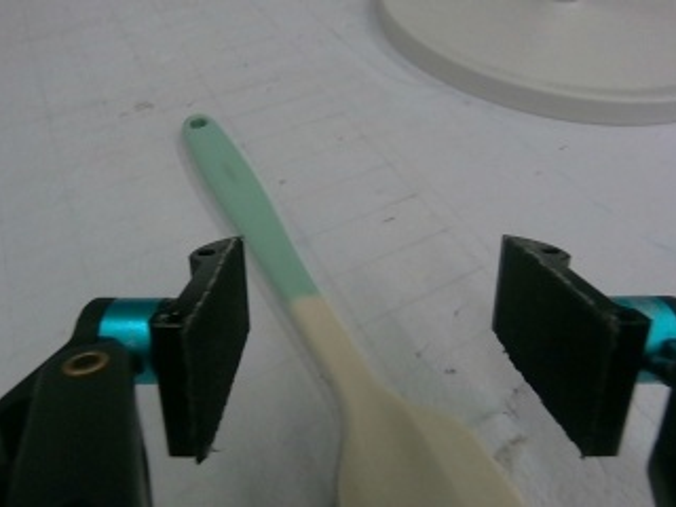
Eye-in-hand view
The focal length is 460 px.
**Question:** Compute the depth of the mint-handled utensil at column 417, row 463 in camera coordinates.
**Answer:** I'd estimate 11.5 centimetres.

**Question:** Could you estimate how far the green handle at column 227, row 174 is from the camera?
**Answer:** The green handle at column 227, row 174 sits about 17.6 centimetres away.

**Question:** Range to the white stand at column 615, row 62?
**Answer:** Estimated at 21.4 centimetres.

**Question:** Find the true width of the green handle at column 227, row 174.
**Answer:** Just about 1.6 centimetres.

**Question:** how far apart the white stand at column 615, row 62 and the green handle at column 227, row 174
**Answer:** 18.8 centimetres or so.

